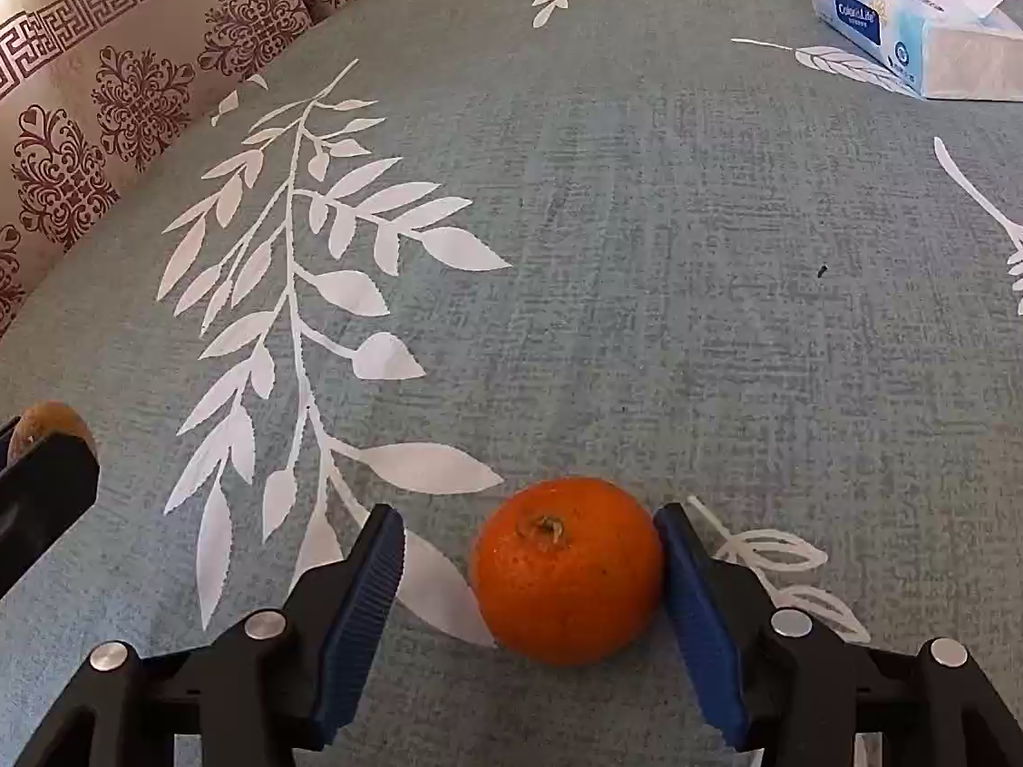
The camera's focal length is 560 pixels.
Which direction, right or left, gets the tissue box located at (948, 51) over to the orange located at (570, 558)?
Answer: Left.
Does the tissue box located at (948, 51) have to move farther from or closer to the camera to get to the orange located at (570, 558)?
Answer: Closer.
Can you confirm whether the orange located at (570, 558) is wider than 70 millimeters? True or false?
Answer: False.
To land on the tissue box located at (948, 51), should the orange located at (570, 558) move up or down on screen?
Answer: Up.
